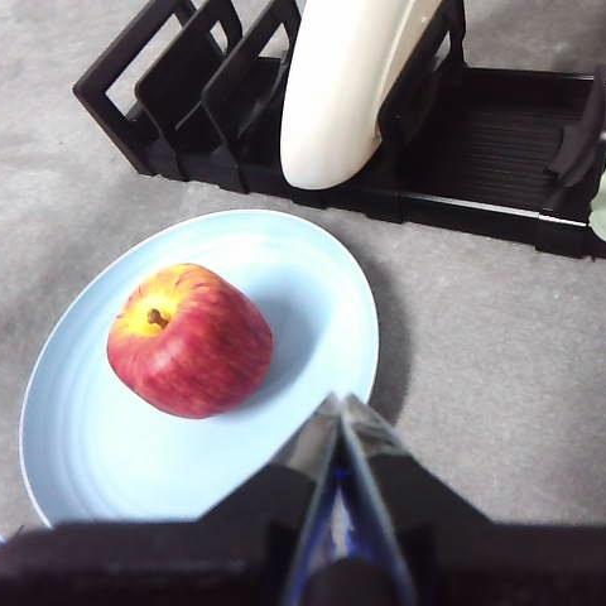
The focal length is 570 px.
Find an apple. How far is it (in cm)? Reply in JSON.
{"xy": [191, 340], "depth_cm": 24.8}
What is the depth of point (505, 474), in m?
0.246
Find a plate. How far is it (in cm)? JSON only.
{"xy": [304, 278], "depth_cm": 32.5}
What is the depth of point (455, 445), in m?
0.259
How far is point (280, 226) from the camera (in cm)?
33.5
